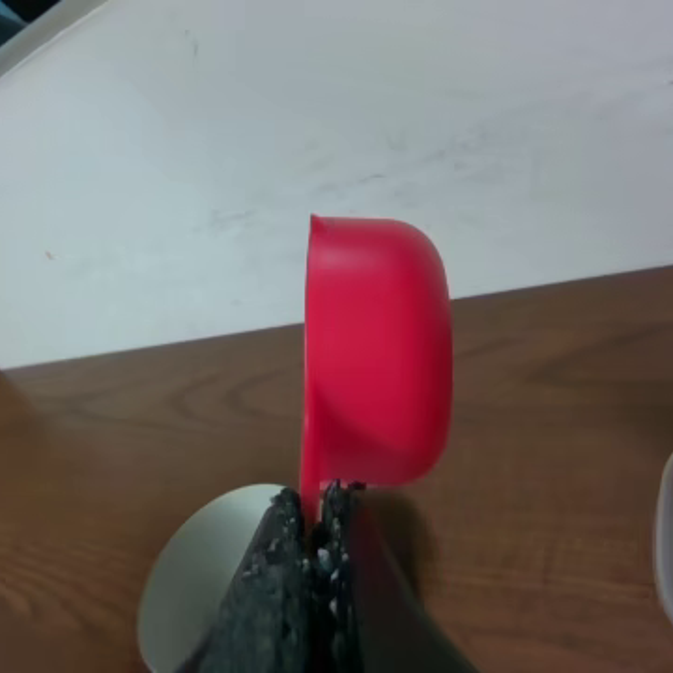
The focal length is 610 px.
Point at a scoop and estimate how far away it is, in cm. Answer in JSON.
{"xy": [376, 298], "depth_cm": 10.1}
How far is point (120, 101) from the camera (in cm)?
56.5
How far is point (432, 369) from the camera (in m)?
0.101
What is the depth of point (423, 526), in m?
0.401
